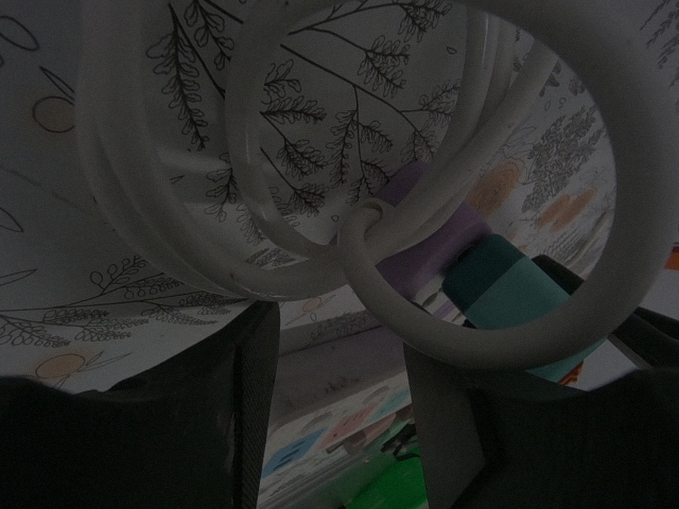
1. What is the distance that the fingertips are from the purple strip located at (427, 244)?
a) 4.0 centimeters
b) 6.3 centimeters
a
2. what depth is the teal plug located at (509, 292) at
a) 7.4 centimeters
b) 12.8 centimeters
b
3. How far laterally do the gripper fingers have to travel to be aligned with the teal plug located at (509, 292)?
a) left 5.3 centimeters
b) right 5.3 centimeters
b
